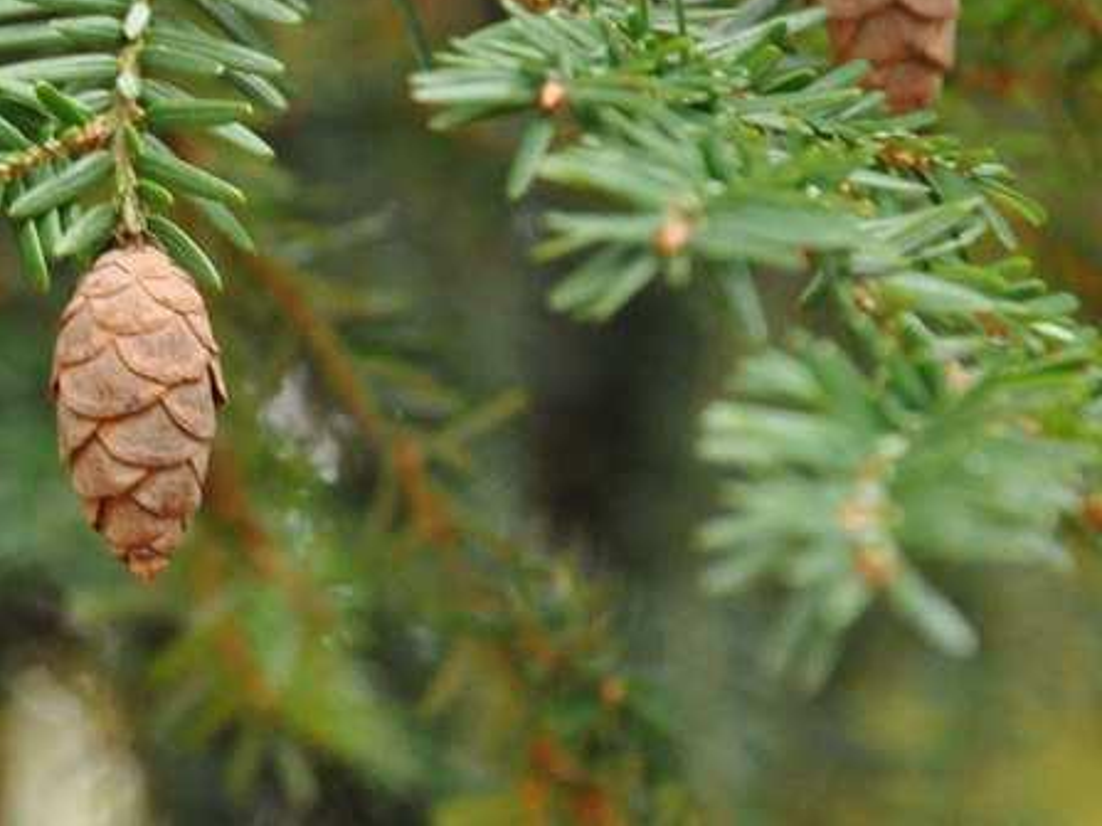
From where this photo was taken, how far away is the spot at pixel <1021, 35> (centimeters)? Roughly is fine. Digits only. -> 28
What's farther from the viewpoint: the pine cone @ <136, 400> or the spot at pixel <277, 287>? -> spot at pixel <277, 287>
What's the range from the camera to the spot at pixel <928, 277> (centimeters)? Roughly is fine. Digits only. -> 20
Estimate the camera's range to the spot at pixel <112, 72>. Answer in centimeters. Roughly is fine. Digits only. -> 22
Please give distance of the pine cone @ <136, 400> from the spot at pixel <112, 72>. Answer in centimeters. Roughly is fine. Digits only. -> 3
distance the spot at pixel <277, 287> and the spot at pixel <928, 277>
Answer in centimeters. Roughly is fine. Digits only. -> 10
